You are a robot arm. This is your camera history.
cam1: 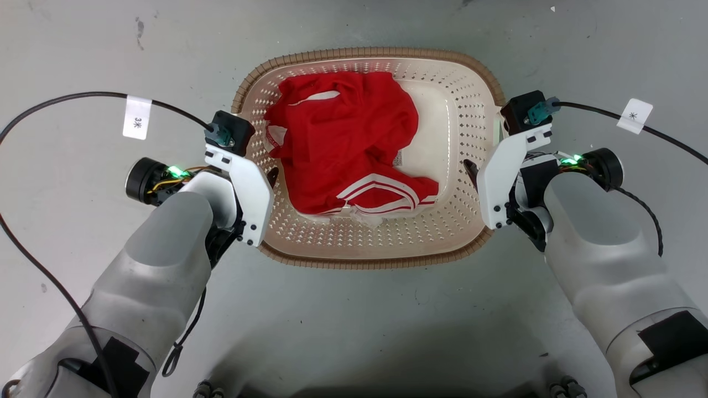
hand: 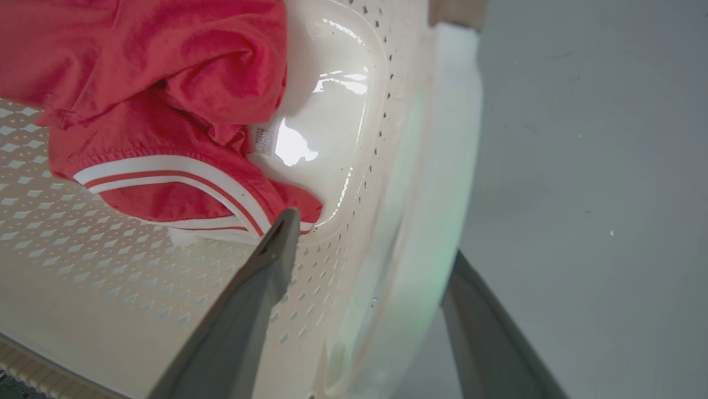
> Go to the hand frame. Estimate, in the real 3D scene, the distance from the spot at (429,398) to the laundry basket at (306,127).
Approximately 277 millimetres
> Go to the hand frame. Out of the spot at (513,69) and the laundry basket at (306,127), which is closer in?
The spot at (513,69)
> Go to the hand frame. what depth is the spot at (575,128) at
Approximately 191 millimetres
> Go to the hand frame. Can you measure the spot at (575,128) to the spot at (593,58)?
Approximately 44 millimetres
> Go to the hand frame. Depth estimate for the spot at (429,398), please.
Approximately 275 millimetres
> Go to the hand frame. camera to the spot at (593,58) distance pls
Approximately 177 millimetres
